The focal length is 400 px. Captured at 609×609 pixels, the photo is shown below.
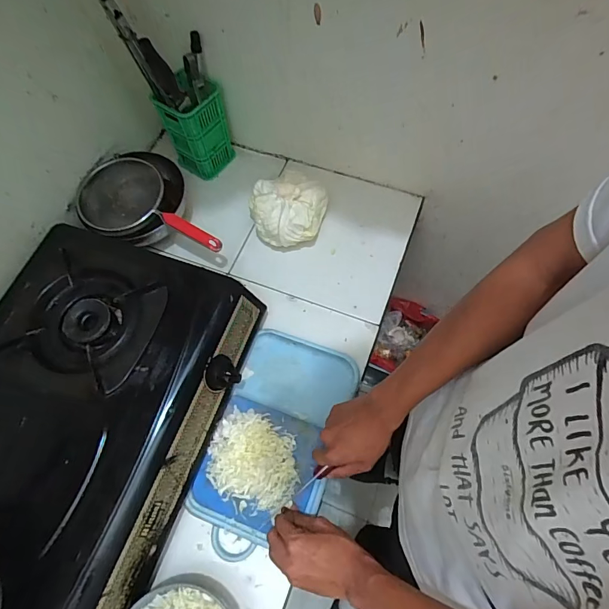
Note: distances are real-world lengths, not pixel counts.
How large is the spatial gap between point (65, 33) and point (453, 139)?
65.6cm

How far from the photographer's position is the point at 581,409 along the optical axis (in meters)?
0.267

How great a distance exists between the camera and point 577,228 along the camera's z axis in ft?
1.097

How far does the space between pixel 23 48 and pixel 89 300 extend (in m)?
0.371

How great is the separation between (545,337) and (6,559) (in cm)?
63.9

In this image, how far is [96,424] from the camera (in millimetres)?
549

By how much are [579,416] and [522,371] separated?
0.069m

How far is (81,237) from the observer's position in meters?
0.661

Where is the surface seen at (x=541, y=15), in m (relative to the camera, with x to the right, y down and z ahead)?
(0.295, -0.359, 0.500)

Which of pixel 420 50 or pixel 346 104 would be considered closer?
pixel 420 50

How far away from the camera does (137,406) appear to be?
560 millimetres

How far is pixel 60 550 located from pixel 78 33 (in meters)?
0.776

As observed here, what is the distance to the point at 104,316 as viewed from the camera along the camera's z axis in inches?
24.87

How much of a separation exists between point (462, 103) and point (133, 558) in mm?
794

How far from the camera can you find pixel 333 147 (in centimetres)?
81.2

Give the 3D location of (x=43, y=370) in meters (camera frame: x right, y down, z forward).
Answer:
(-0.373, 0.094, 0.575)

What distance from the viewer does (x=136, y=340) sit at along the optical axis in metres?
0.597

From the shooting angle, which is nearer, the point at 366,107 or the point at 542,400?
the point at 542,400

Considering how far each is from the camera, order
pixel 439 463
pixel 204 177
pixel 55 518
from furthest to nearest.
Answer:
pixel 204 177 → pixel 55 518 → pixel 439 463

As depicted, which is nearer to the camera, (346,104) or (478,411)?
(478,411)

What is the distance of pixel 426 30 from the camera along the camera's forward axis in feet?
1.819

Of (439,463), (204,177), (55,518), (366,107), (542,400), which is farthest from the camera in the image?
(204,177)

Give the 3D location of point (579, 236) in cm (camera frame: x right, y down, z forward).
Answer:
(22.8, -5.7, 33.2)
